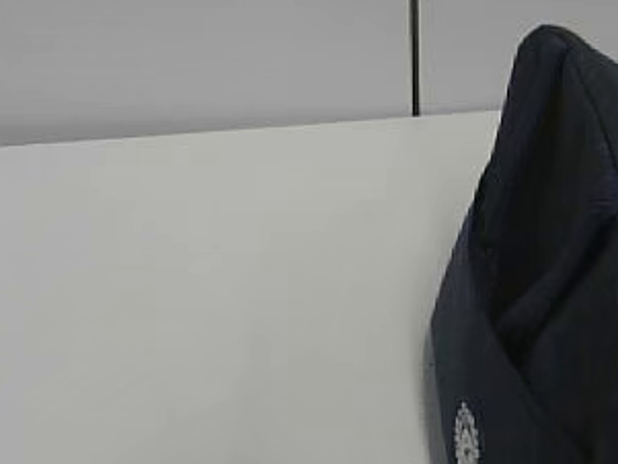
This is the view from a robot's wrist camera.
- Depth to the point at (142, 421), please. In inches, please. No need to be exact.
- 19 in
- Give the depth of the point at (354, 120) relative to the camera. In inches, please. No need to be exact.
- 26 in
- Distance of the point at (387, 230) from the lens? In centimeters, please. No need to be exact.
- 56 cm
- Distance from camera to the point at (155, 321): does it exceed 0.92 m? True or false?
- False
